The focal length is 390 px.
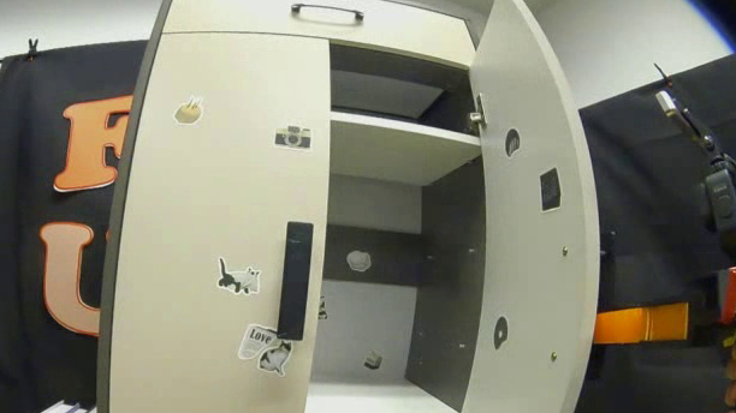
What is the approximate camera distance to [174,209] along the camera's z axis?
16.86 inches

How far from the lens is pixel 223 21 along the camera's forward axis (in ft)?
1.726

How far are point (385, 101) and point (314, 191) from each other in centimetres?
38.1

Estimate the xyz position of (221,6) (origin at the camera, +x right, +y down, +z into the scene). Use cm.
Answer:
(-19.7, -39.2, 53.5)

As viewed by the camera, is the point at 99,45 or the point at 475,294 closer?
the point at 475,294

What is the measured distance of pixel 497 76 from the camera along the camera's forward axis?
53.2 cm

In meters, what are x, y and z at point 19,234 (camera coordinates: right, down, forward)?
(-0.889, 0.041, 0.699)

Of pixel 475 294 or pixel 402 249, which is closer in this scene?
pixel 475 294

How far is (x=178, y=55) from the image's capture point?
0.489 meters

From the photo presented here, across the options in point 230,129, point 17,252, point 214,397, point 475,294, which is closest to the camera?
point 214,397

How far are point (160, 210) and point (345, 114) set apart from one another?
0.295m

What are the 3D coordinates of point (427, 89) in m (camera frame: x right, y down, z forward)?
(0.128, -0.251, 0.704)

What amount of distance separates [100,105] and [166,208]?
71.3 centimetres

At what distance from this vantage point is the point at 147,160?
0.434 metres

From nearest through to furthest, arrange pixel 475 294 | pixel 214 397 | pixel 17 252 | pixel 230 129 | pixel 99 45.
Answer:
pixel 214 397 → pixel 230 129 → pixel 475 294 → pixel 17 252 → pixel 99 45

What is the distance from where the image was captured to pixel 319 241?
0.468 meters

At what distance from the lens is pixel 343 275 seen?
0.766 metres

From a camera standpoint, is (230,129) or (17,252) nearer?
(230,129)

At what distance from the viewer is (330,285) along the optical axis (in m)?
0.755

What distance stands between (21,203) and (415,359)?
1.085m

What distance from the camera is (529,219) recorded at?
17.92 inches

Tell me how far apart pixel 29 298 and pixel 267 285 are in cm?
77.1

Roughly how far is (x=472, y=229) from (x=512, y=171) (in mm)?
148
